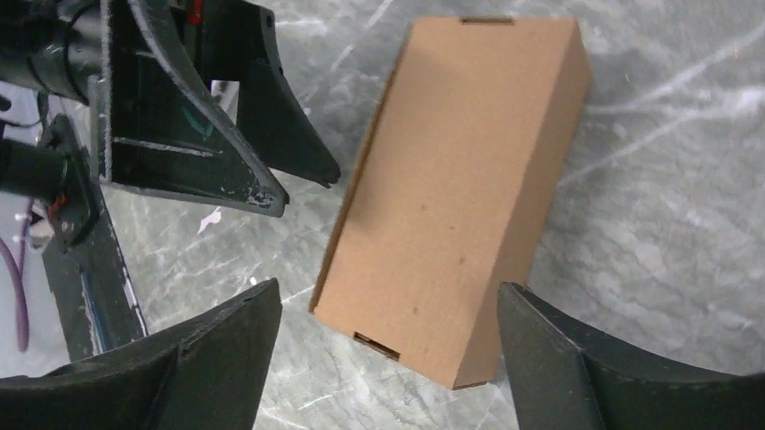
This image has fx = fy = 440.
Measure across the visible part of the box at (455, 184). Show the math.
Physical span ≈ 10.8 cm
Opposite edges: (359, 153), (545, 214)
Span in pixels = √((545 − 359)² + (214 − 153)²) = 196 px
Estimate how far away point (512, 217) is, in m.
0.200
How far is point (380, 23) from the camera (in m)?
0.326
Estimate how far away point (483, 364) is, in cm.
21.9
